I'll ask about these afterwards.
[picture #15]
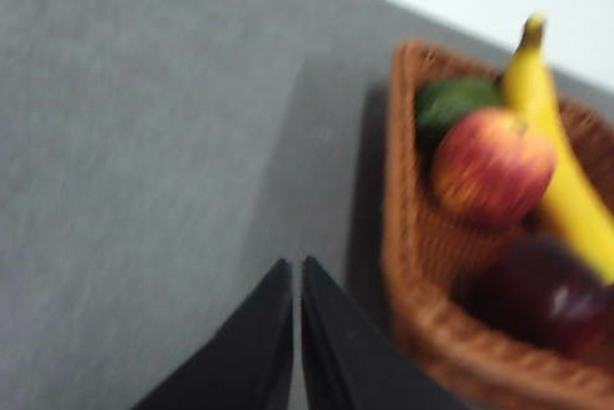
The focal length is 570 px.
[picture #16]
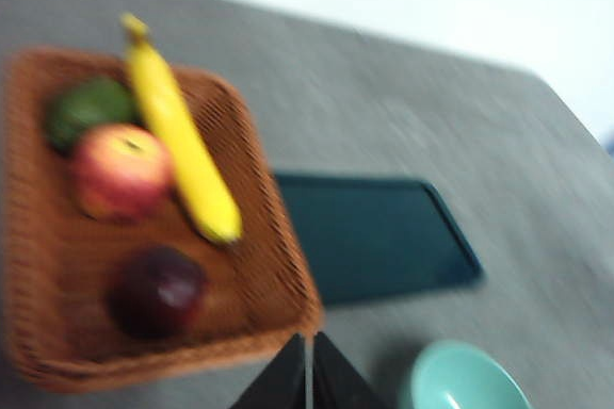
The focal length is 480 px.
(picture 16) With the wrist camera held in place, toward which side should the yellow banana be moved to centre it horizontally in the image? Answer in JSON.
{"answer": "right"}
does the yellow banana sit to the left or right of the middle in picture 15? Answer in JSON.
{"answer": "right"}
